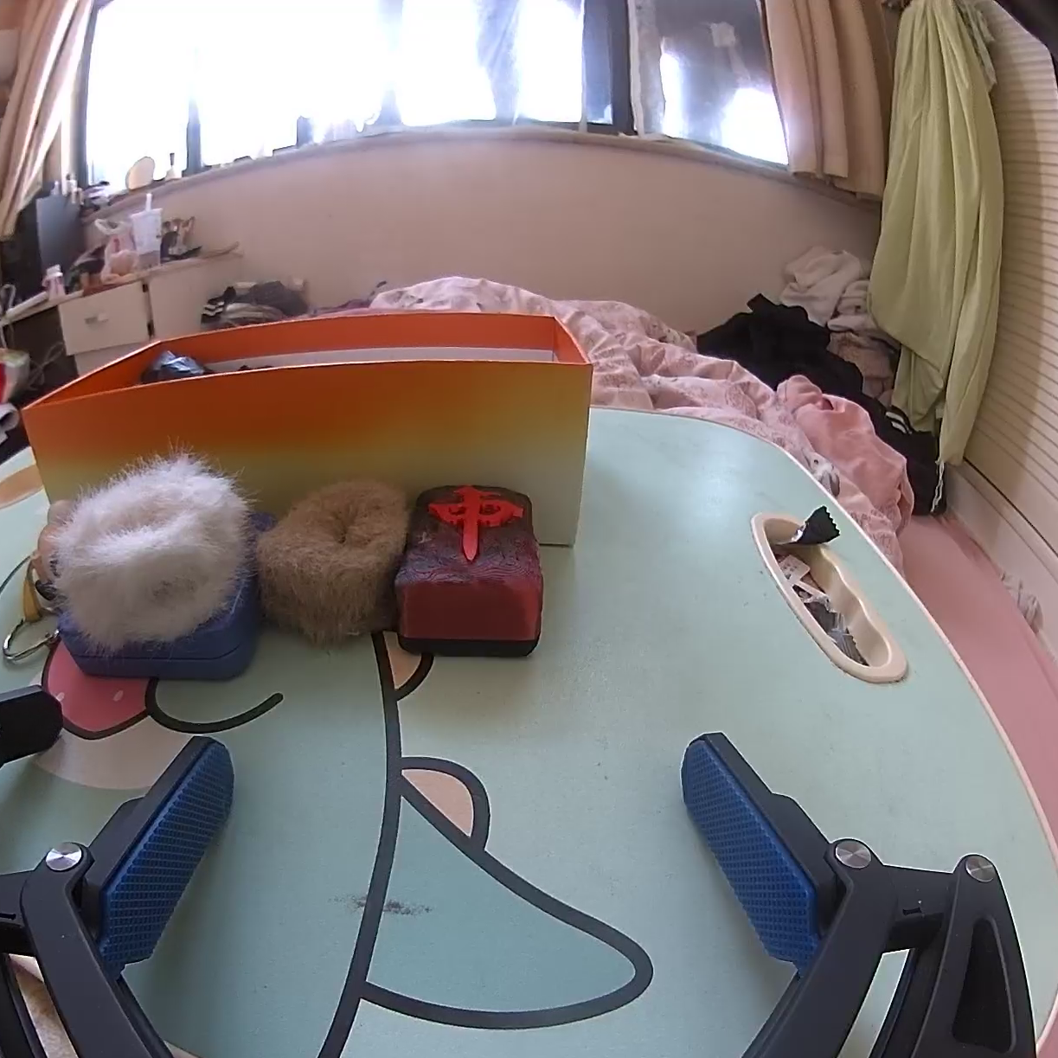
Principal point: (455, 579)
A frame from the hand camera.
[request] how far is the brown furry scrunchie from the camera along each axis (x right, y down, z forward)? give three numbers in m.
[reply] (-0.031, -0.005, 0.138)
